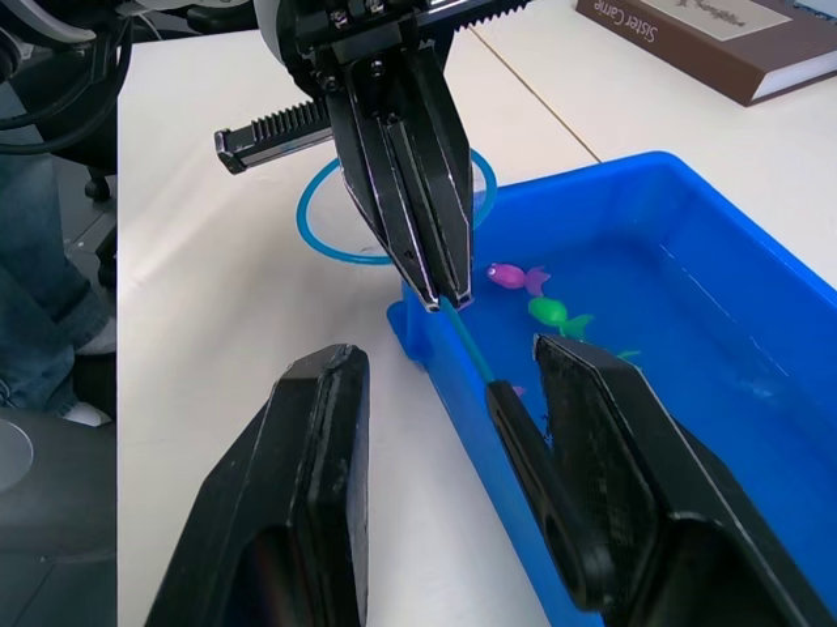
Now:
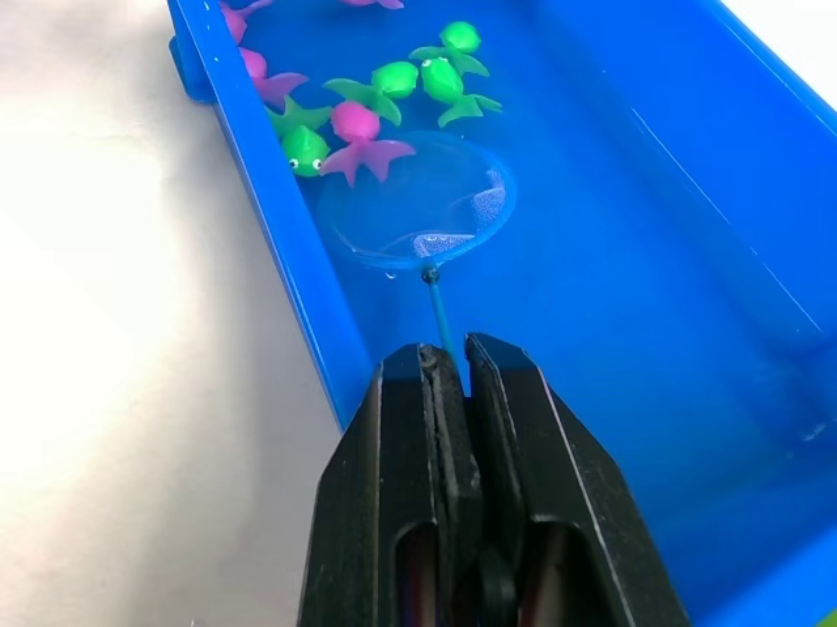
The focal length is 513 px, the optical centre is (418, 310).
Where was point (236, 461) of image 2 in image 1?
out of view
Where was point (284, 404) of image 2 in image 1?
out of view
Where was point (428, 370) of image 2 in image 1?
on the gripper
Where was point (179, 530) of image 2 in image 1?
out of view
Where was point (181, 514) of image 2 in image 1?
out of view
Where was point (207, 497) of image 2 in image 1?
out of view
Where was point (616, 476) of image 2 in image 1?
on the gripper
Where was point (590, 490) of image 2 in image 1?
on the gripper
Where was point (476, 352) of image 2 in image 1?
on the gripper
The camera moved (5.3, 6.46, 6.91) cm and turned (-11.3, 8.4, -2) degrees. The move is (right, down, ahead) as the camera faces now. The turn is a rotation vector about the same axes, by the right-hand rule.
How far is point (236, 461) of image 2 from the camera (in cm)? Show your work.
In image 1: out of view, so can't triangulate
Depth by eye: about 15.6 cm
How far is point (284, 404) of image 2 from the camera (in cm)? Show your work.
In image 1: out of view, so can't triangulate
Depth by eye: about 16.6 cm
